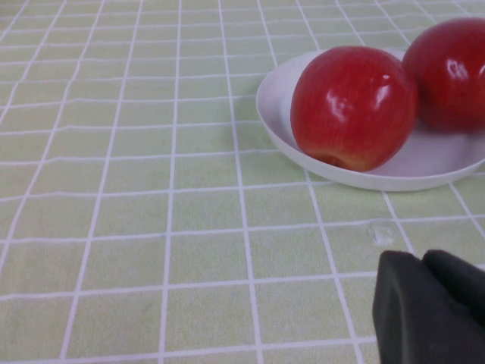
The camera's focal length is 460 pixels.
camera depth of the white plate at (424, 171):
32.3 centimeters
greater camera distance (the spot at (251, 308), the spot at (69, 190)):
The spot at (69, 190)
farther object (the spot at (223, 154) | the spot at (90, 68)):
The spot at (90, 68)
the spot at (452, 227) camera depth:
28.6 centimeters
lens-to-spot at (100, 274) distance:
26.5 centimeters
range to the spot at (276, 252):
27.4 centimeters
